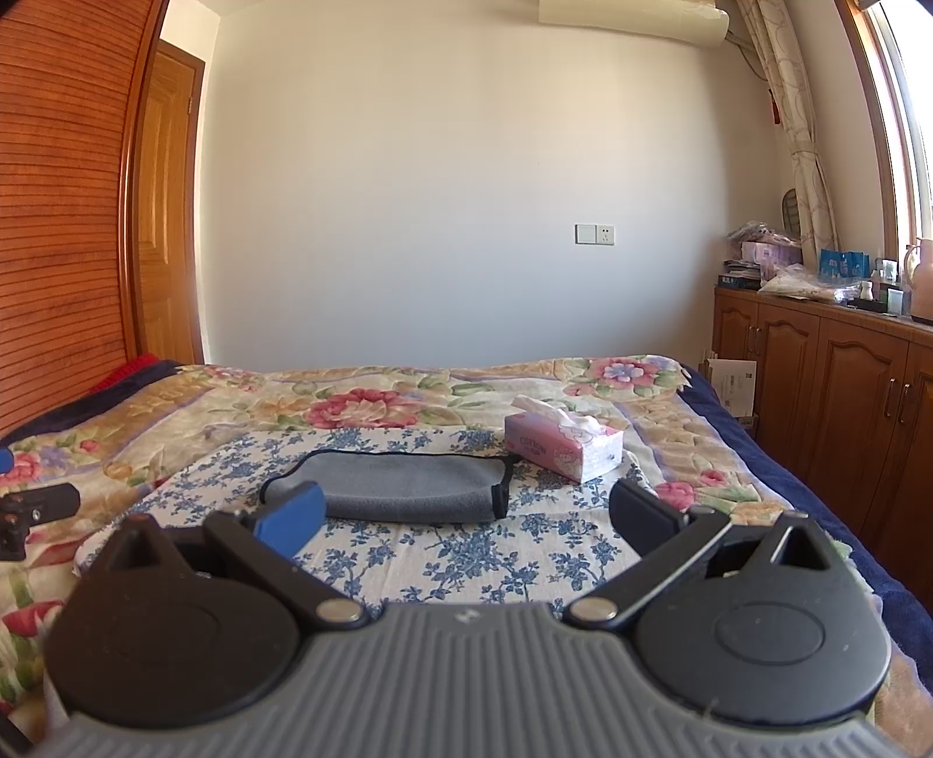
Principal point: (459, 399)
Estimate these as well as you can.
If the camera's axes are x right, y down, z forward, what are the coordinates of the tissue pack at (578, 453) relative to the camera, in m?
(0.138, 0.090, 0.527)
